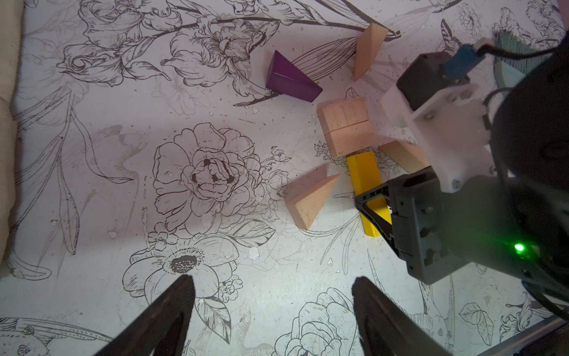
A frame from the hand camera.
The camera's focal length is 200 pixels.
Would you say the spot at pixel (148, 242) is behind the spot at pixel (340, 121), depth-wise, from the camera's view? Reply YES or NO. NO
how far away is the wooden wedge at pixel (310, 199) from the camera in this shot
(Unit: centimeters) 19.6 cm
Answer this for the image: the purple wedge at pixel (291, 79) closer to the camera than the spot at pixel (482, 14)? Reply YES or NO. YES
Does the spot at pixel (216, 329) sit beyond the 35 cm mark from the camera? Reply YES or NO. NO
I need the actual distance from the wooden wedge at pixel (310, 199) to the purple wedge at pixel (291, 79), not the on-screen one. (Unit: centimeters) 11.8 cm
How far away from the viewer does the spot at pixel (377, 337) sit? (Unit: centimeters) 7.9 cm
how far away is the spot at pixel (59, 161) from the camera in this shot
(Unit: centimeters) 17.2 cm
